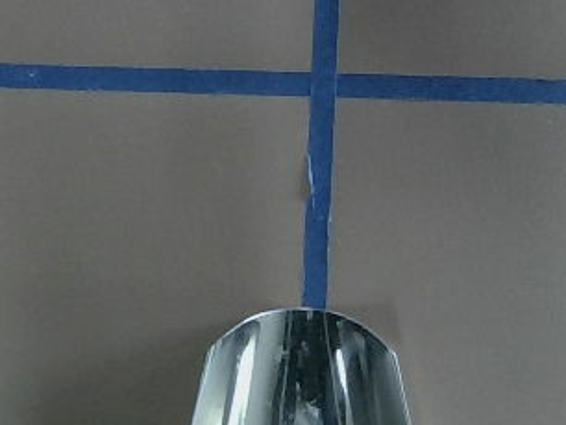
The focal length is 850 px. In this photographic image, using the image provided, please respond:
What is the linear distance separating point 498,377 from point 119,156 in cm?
17.5

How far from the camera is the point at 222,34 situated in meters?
0.345

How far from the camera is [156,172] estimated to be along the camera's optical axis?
346 mm

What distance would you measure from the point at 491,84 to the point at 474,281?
79 mm

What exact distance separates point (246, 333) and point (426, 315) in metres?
0.071

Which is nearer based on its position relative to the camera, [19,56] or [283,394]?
[283,394]

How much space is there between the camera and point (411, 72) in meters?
0.339

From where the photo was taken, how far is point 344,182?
34.0cm

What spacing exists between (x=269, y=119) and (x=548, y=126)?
11.1 cm

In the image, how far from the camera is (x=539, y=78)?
0.335 metres

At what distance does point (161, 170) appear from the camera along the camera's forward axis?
0.346 metres

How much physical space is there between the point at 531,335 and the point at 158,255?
0.496 feet

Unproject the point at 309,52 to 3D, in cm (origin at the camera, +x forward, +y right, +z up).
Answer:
(34.2, 1.1, 6.5)

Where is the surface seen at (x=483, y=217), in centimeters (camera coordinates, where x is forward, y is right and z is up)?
(33.6, 7.9, -0.2)

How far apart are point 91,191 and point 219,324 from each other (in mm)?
74

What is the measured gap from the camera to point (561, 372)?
33.3 centimetres

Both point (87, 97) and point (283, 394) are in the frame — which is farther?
point (87, 97)

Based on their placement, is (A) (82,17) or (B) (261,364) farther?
(A) (82,17)

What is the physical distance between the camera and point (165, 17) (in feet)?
1.137

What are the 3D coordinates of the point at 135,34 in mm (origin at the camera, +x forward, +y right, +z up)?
(347, -60, 73)

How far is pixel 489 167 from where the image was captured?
0.336m
